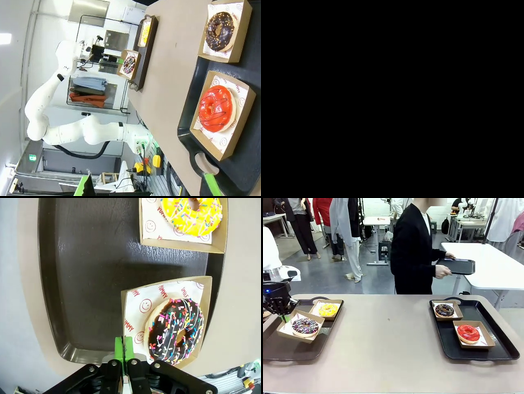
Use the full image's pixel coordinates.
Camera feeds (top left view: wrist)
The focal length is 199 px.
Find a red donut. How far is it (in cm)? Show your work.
Pixel: (216, 110)
Edges: (211, 132), (220, 85)
Size in the image = √((220 − 211)² + (132 − 85)²) = 48 px
Physical size ≈ 9.1 cm
Depth = focal length × physical size ÷ size in the image = 199 × 9.1 ÷ 48 = 37.7 cm
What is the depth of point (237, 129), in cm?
32.6
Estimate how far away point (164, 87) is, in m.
0.713
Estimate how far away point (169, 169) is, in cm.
89.3
